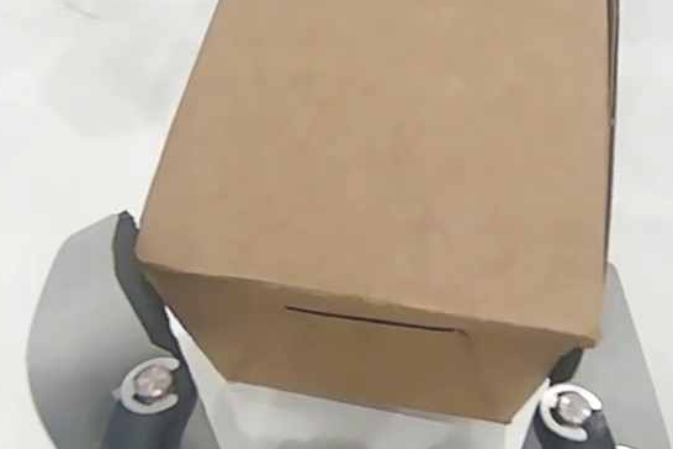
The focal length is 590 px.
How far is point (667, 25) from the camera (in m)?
0.291
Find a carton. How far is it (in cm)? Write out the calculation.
Position in the image: (393, 146)
Edge pixels: (159, 164), (609, 209)
Size in pixels = sqrt((609 - 159)^2 + (209 - 164)^2) = 452 px
Physical size ≈ 8.2 cm
Depth = focal length * physical size / size in pixels = 590 * 8.2 / 452 = 10.7 cm
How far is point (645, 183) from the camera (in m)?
0.238
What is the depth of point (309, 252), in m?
0.102
